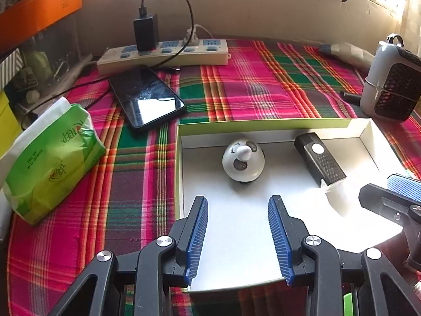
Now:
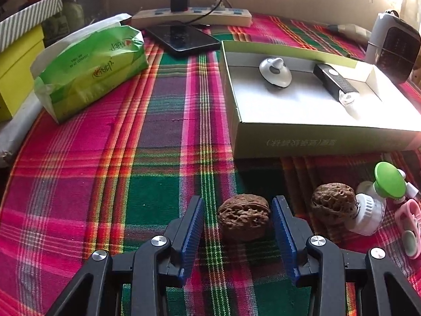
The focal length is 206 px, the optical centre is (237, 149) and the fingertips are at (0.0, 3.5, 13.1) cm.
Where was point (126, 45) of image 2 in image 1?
[76, 132]
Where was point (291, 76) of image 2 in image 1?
[264, 160]
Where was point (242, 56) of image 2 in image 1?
[204, 138]
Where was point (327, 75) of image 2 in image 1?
[309, 154]
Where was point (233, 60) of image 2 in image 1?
[194, 142]
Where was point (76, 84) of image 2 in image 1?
[36, 194]
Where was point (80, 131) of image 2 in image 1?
[53, 241]
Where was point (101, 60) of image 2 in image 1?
[54, 161]
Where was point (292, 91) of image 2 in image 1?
[265, 182]
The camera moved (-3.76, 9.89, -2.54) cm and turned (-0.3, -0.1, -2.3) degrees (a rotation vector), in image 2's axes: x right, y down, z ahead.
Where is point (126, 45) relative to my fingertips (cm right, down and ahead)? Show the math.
Match in image 1: (76, 132)
Lens distortion: too large to triangulate
Estimated depth ≈ 18.8 cm
Right of the camera ≈ -12.7 cm
Down from the camera ≈ -11.8 cm
Offset = (right, down, depth) − fingertips = (-12.7, -11.8, 18.8) − (0.0, 3.5, 13.1) = (-12.7, -15.3, 5.7) cm
If I closed now, would that point be between the fingertips? no
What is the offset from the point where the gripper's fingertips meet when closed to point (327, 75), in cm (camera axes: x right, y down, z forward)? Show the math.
Match in image 1: (309, 154)
Lens distortion: too large to triangulate
Estimated depth ≈ 22.3 cm
Right of the camera ≈ 11.1 cm
Down from the camera ≈ -9.1 cm
Offset = (right, down, depth) − fingertips = (11.1, -9.1, 22.3) − (0.0, 3.5, 13.1) = (11.1, -12.6, 9.2) cm
If I closed now, would that point be between the fingertips? no
